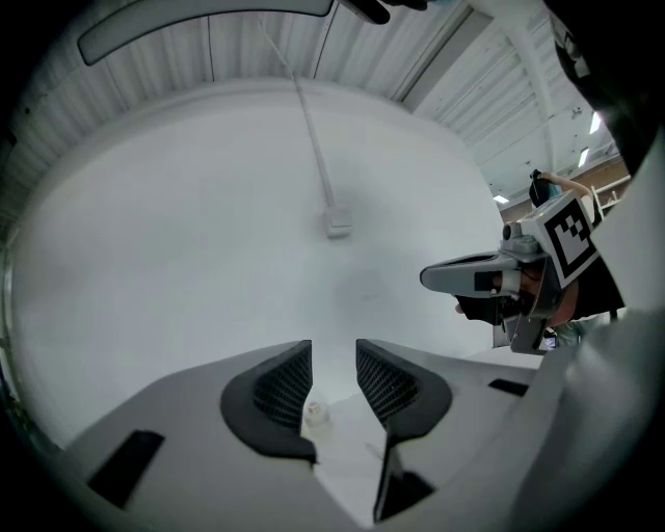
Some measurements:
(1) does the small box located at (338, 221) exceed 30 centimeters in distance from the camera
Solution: Yes.
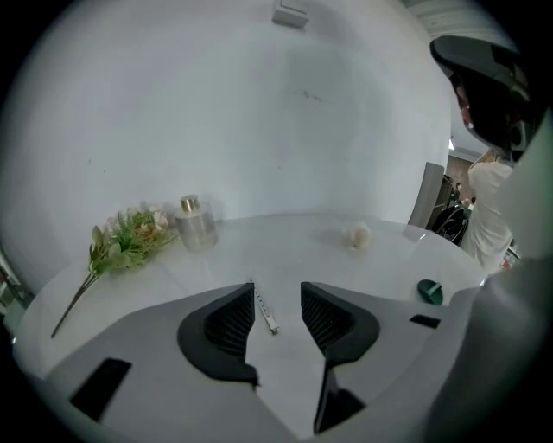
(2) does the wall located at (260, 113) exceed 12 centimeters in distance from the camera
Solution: Yes.
